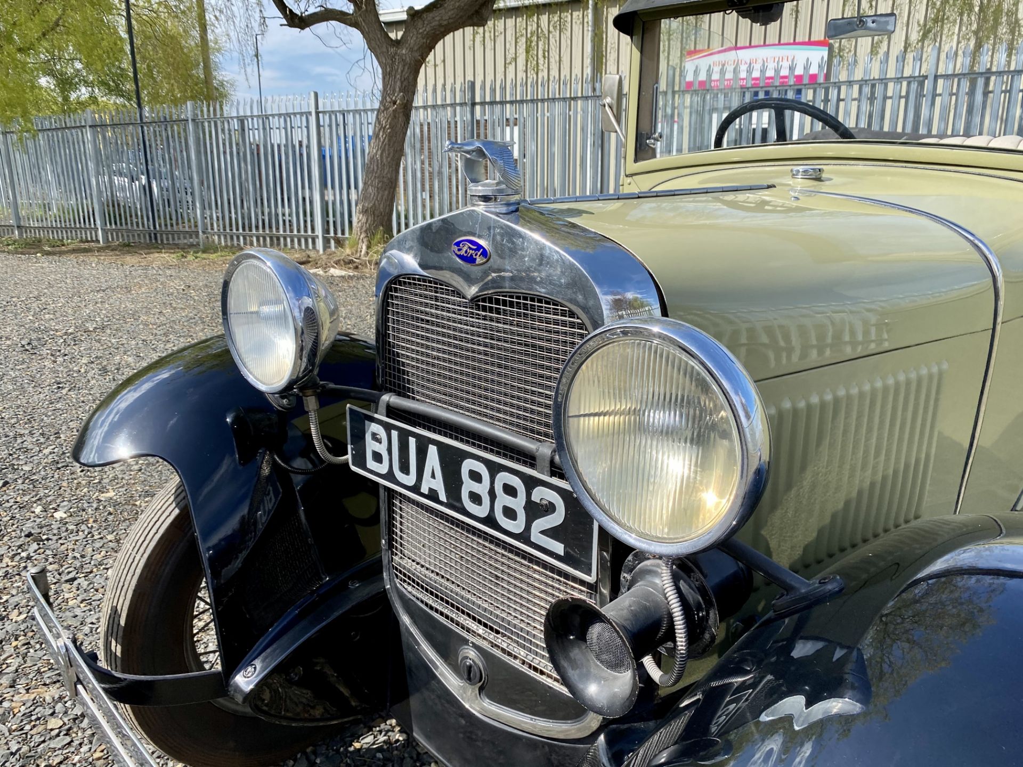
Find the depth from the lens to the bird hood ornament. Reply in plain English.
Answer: In camera coordinates, the bird hood ornament has a depth of 126 cm.
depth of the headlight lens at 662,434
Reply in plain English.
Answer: In this image, the depth of the headlight lens at 662,434 is roughly 100 cm.
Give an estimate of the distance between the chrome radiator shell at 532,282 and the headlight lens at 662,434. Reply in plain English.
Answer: The estimated distance from the headlight lens at 662,434 to the chrome radiator shell at 532,282 is 26 cm.
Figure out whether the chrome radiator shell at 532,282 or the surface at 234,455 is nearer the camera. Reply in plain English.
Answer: In the depth comparison of the surface at 234,455 and the chrome radiator shell at 532,282, the closer one is the chrome radiator shell at 532,282.
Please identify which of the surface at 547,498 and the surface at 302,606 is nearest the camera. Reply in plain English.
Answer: In the comparison between the surface at 547,498 and the surface at 302,606, the closer to the camera is the surface at 547,498.
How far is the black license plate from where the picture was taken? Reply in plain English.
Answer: Seen from the camera, the black license plate lies at a depth of 125 cm.
